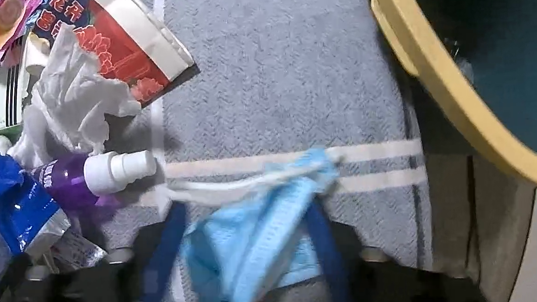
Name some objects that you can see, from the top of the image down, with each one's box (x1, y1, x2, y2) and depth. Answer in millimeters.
1. crumpled white tissue: [8, 25, 141, 170], 114 mm
2. purple spray bottle: [31, 151, 156, 210], 133 mm

